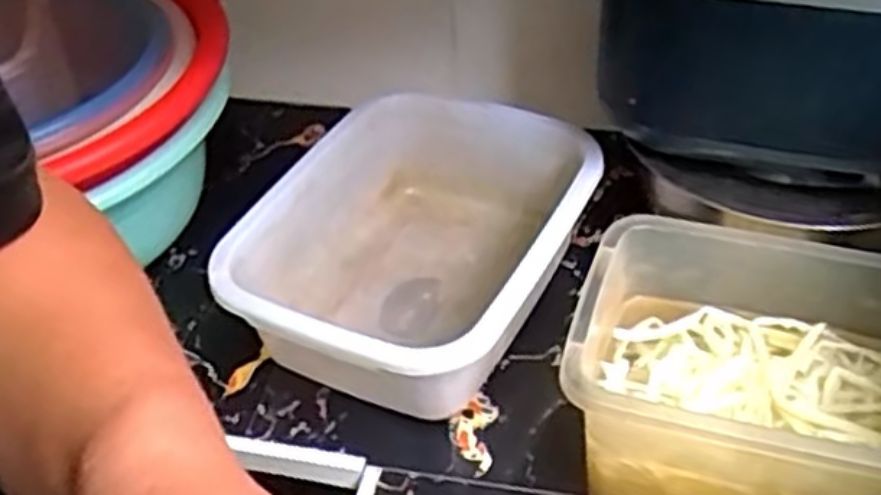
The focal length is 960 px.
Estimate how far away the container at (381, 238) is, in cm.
85.4
